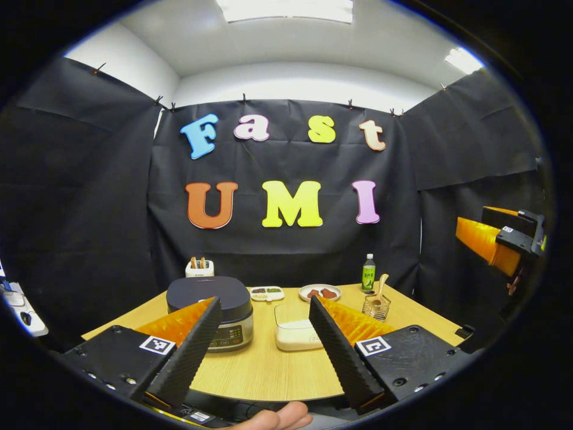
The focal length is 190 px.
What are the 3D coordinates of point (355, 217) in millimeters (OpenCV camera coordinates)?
(383, 16, 1009)

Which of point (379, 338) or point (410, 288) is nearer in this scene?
point (379, 338)

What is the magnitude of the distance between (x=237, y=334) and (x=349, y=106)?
1.484 metres

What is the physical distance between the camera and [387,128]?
105.8 cm

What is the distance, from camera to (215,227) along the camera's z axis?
3.139 feet

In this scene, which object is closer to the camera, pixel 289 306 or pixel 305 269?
pixel 289 306

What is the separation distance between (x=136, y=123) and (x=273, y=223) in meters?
1.073

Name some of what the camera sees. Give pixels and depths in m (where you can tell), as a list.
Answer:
- wooden table (262, 376)
- clear chopstick holder (376, 306)
- green bottle (367, 273): 0.744 m
- rice cooker (230, 300): 0.375 m
- small white dish (267, 293): 0.765 m

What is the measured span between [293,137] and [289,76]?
1.009m

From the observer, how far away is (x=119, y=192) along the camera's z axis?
0.702 m

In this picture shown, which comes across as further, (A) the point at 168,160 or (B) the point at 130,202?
(A) the point at 168,160

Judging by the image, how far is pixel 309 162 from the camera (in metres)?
1.032

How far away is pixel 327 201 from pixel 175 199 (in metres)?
0.849

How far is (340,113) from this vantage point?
107.2 centimetres

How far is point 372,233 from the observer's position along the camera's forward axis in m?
1.027

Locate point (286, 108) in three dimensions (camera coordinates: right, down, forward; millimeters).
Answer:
(16, -774, 1055)

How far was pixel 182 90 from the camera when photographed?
1.357 metres

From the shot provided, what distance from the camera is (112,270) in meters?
0.618
